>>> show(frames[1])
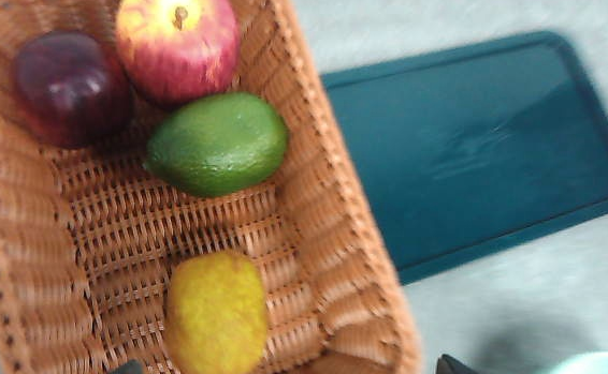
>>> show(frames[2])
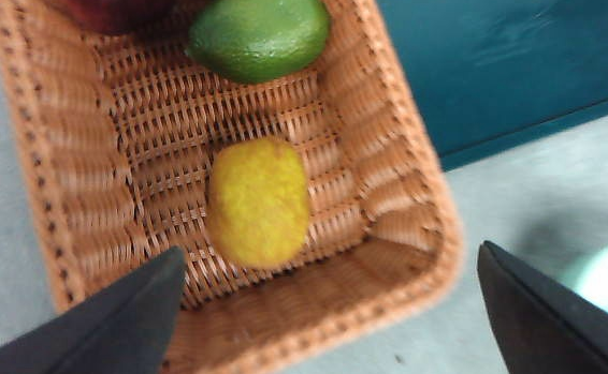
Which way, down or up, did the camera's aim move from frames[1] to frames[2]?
down
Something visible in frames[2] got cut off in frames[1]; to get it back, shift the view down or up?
down
